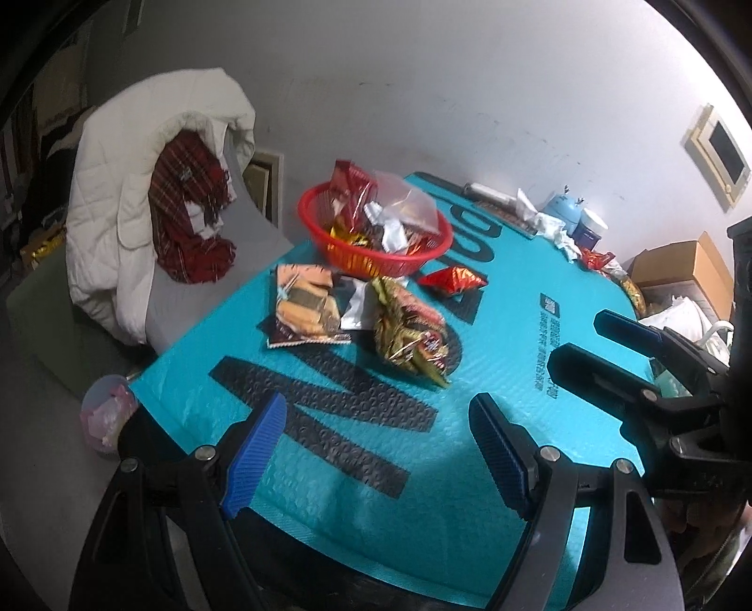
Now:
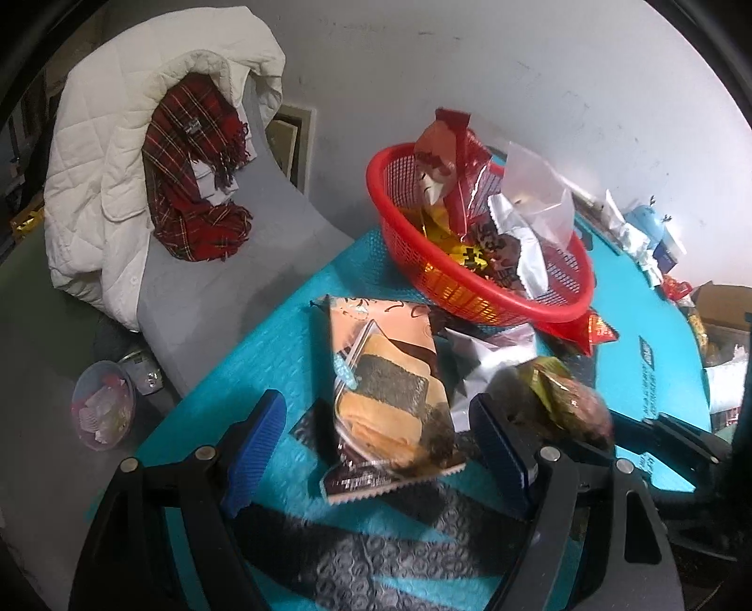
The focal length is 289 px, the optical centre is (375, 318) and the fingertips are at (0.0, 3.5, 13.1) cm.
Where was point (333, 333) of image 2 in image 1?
[278, 280]
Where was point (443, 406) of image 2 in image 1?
[334, 309]
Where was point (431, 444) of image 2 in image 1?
[324, 324]
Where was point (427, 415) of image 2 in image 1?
[324, 312]
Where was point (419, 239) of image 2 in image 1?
[319, 231]
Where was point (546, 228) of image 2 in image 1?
[405, 216]
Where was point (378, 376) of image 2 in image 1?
[300, 295]
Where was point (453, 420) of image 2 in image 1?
[345, 322]
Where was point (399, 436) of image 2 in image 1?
[307, 319]
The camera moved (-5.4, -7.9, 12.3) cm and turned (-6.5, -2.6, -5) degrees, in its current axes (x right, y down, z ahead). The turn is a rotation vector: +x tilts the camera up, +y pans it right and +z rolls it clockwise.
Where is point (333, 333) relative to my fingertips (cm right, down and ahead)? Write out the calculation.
In image 1: (278, 280)
Lens distortion: small
With the camera's turn undone = (278, 280) rotated by (6.5, 2.6, 5) degrees = (295, 239)
Shift in y = 239 - 333 = -94 px
Pixels from centre = 239 - 318 = -79 px
Depth = (focal length * move down - pixels from centre * move ahead) / shift = (289 * (-7.9) - (-79) * 12.3) / (-94) = (-2283.1 - (-971.7)) / (-94) = -1311.4 / (-94) = 14.0 cm
Right of the camera = (x - centre x) * depth / focal length = (333 - 375) * 14.0 / 289 = -2.0 cm
Down from the camera = (y - centre y) * depth / focal length = (333 - 318) * 14.0 / 289 = 0.7 cm
Offset = (right, down, depth) - fingertips = (-2.0, 0.7, 14.0) - (0.0, 3.5, 13.1) = (-2.0, -2.8, 0.9) cm
Would the fingertips close on that exact spot? no
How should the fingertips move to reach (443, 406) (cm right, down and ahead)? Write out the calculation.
In image 1: (334, 309)
Lens distortion: small
With the camera's turn undone = (334, 309) rotated by (6.5, 2.6, 5) degrees = (349, 273)
Shift in y = 273 - 406 = -133 px
Pixels from centre = 273 - 318 = -45 px
Depth = (focal length * move down - pixels from centre * move ahead) / shift = (289 * (-7.9) - (-45) * 12.3) / (-133) = (-2283.1 - (-553.5)) / (-133) = -1729.6 / (-133) = 13.0 cm
Right of the camera: about 3.3 cm
Down from the camera: about 4.2 cm
Offset = (right, down, depth) - fingertips = (3.3, 4.2, 13.0) - (0.0, 3.5, 13.1) = (3.3, 0.7, -0.1) cm
Would the fingertips close on that exact spot? maybe
